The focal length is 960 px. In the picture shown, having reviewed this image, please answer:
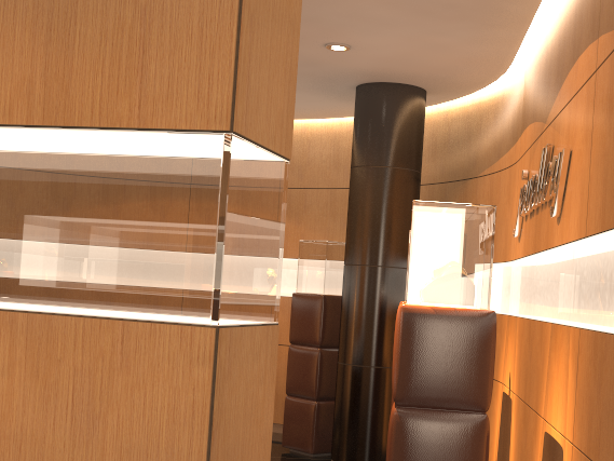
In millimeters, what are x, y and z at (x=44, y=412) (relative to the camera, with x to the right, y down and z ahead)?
(-562, 392, 2071)

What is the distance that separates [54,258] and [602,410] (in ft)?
7.65

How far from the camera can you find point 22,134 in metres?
2.14

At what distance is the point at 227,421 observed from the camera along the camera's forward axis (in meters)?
2.04

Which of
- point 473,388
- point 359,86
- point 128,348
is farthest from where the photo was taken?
point 359,86

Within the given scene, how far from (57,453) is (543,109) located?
4506mm

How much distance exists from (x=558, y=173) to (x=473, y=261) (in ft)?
2.52

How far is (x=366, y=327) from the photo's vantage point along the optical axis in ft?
26.0

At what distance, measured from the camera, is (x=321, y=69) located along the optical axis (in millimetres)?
7775

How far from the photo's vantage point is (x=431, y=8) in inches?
233

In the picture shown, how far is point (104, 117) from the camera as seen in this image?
2085 mm

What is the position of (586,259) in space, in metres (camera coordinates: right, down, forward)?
(1.23, 0.13, 4.17)

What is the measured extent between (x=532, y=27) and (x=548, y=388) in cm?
258

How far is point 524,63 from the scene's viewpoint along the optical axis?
23.3ft

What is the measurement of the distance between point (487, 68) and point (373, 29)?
1233 millimetres

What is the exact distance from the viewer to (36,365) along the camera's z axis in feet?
6.84

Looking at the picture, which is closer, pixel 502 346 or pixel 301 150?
pixel 502 346

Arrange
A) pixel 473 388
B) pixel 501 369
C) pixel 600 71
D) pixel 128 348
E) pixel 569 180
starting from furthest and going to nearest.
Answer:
pixel 501 369 > pixel 569 180 > pixel 473 388 > pixel 600 71 > pixel 128 348

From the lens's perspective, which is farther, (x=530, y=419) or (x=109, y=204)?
(x=530, y=419)

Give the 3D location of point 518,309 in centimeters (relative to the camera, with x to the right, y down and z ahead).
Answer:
(145, 54, 647)

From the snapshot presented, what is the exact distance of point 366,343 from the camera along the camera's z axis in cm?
791

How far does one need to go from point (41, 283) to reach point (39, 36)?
54cm

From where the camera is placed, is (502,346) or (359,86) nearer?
(502,346)
